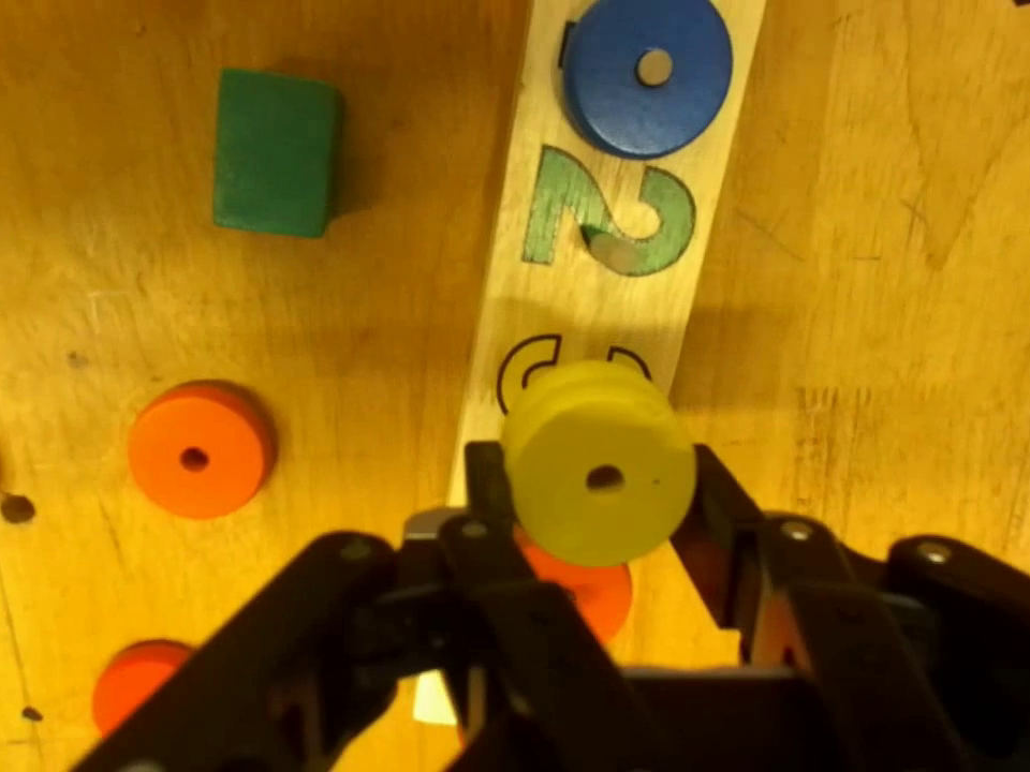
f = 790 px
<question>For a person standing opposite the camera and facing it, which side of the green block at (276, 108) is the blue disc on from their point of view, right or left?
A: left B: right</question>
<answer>A</answer>
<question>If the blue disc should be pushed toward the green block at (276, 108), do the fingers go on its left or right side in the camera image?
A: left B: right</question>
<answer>B</answer>
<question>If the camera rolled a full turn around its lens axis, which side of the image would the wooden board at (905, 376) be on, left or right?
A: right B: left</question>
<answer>A</answer>
